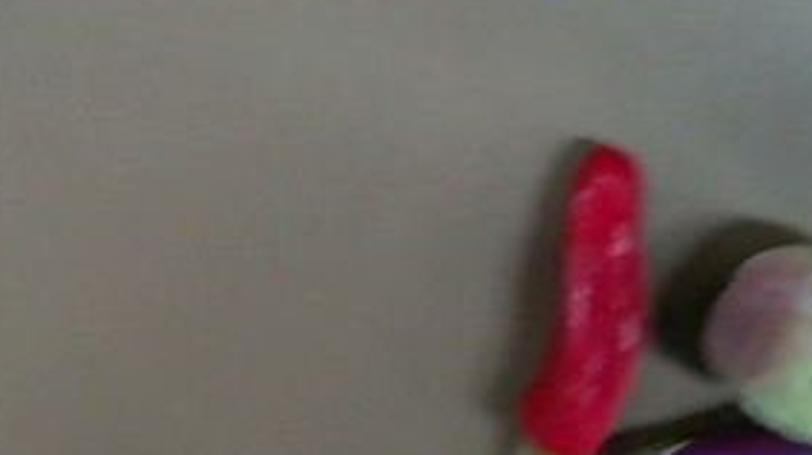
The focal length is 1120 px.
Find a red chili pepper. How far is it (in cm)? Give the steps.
Pixel: (574, 401)
Edge pixels: (558, 299), (645, 319)
Apparent size = √((645 − 558)² + (319 − 299)²) = 89 px
Actual size ≈ 3.6 cm
Distance = focal length × actual size / apparent size = 1120 × 3.6 / 89 = 45.3 cm
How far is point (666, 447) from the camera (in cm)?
48.7
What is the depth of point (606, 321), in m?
0.447
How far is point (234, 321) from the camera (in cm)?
48.8
